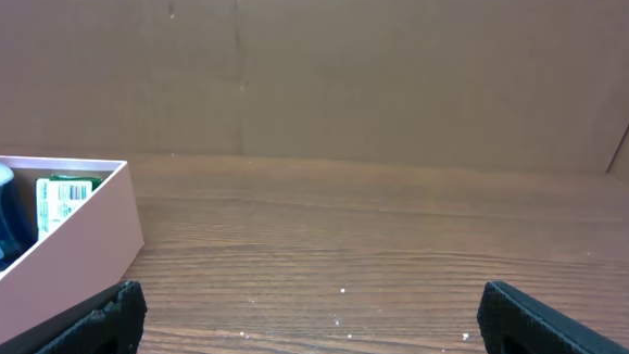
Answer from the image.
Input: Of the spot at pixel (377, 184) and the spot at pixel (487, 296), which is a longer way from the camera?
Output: spot at pixel (377, 184)
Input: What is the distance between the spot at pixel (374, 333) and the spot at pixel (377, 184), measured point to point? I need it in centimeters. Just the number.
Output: 29.0
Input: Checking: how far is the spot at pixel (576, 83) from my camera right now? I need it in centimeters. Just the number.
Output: 57.7
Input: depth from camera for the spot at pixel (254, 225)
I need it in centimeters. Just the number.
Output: 44.4
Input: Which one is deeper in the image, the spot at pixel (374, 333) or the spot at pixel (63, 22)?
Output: spot at pixel (63, 22)
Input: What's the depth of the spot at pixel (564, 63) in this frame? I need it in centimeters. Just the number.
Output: 56.3
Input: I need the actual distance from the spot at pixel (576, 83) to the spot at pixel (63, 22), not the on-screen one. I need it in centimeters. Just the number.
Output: 81.2
